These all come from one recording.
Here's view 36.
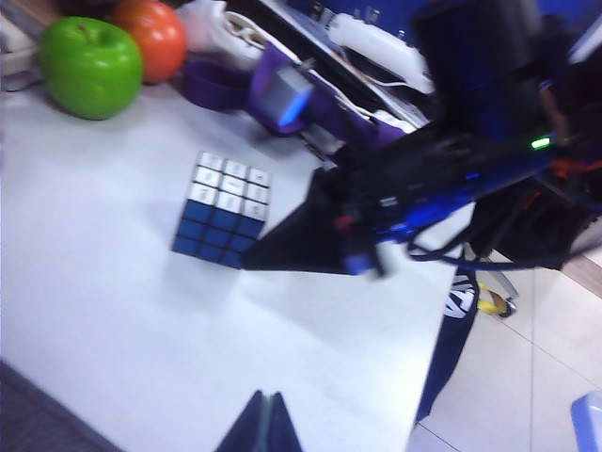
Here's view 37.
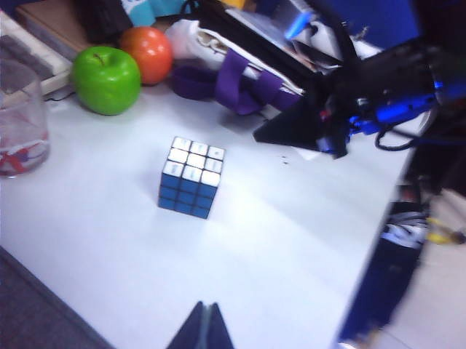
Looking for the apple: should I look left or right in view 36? left
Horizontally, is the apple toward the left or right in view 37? left
